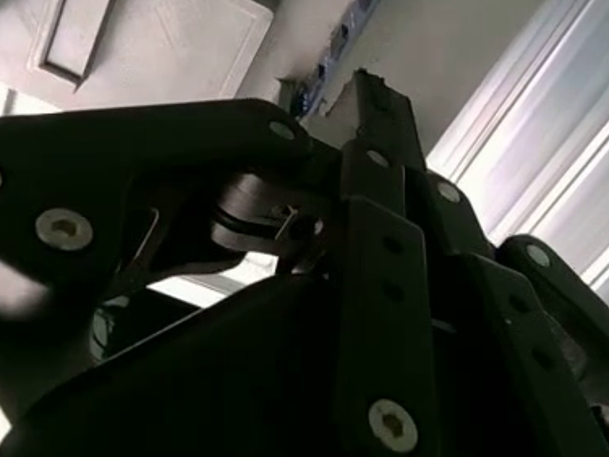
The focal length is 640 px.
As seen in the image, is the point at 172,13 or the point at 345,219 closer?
the point at 345,219

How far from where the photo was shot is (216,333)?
79 millimetres

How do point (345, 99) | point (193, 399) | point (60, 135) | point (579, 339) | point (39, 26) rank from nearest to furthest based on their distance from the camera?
1. point (193, 399)
2. point (60, 135)
3. point (579, 339)
4. point (345, 99)
5. point (39, 26)

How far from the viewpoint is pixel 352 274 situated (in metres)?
0.087

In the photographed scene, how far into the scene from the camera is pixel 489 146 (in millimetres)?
232

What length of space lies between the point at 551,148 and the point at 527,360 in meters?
0.165

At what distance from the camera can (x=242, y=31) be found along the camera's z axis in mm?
196

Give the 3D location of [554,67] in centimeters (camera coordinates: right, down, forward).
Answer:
(8.6, -5.5, 21.2)

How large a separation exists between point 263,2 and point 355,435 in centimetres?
15.4

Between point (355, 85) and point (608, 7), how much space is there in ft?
0.336

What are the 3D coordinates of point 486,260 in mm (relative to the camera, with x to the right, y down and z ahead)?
(30, 5, 106)

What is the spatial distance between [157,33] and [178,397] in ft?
0.540

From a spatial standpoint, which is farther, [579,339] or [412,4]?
[412,4]

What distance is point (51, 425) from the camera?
0.202 ft

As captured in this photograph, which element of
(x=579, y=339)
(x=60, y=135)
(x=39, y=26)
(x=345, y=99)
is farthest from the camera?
(x=39, y=26)

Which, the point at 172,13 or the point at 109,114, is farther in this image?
the point at 172,13

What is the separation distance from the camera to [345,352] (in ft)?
0.243

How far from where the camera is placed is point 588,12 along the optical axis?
0.199 metres

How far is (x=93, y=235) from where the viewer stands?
0.079 m

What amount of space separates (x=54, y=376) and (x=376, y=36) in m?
0.161

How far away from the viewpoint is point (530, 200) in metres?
0.246

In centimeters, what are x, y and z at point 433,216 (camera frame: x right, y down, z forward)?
(2.4, -0.2, 12.0)
